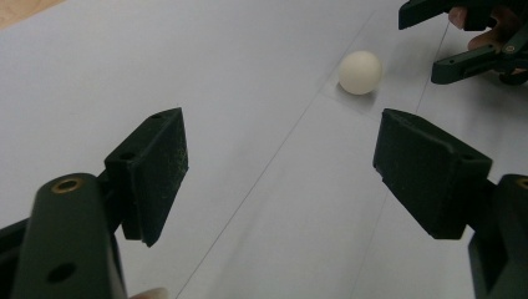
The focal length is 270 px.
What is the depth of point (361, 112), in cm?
25.7
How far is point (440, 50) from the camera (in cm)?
32.9
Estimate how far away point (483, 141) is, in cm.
25.3
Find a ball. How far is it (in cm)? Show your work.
Position in the image: (360, 72)
Endpoints: (339, 68), (381, 77)
Span in pixels = sqrt((381 - 339)^2 + (77 - 68)^2) = 43 px
Actual span ≈ 3.8 cm
Distance = focal length * actual span / span in pixels = 270 * 3.8 / 43 = 23.9 cm
